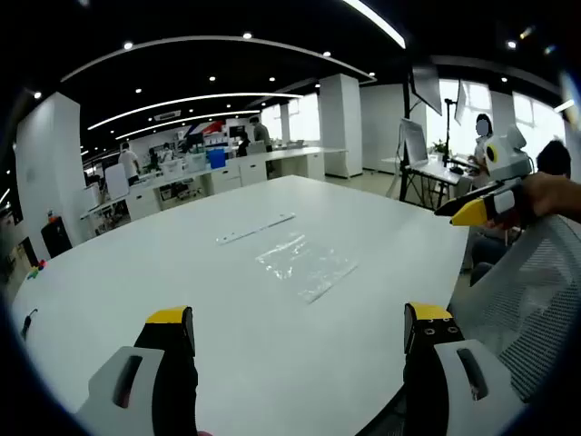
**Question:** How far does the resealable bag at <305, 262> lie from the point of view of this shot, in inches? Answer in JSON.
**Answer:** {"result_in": 18.7}

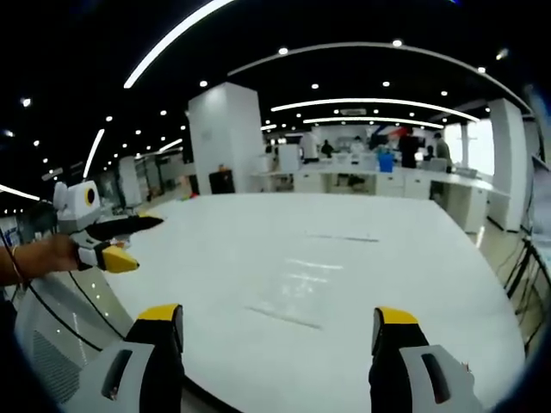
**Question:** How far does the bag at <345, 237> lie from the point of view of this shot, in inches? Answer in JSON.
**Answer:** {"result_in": 23.6}

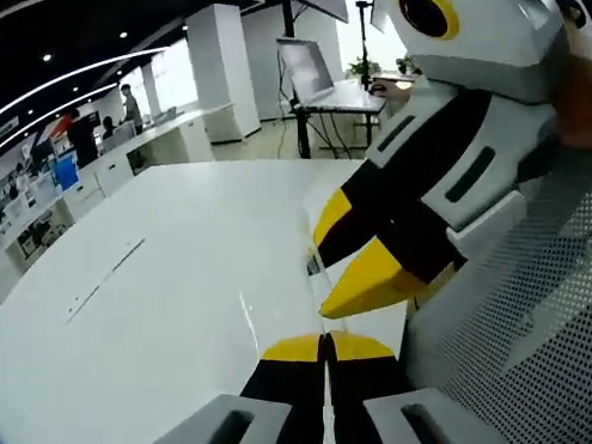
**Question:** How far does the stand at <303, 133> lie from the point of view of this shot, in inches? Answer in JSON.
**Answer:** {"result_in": 36.3}

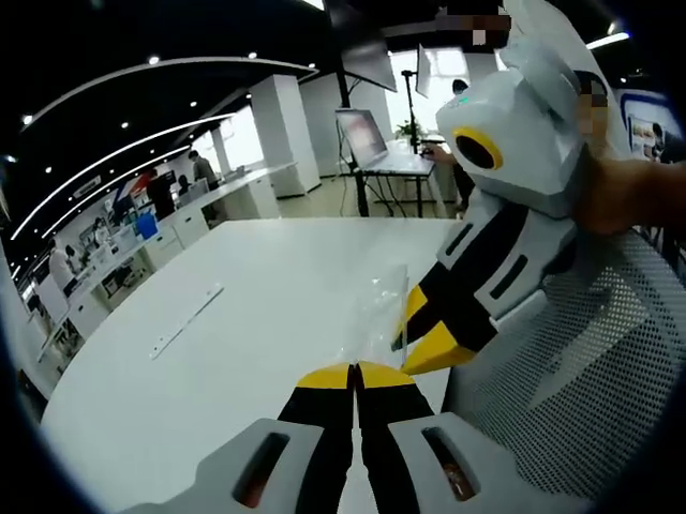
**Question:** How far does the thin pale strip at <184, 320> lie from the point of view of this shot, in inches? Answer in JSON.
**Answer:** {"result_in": 18.7}

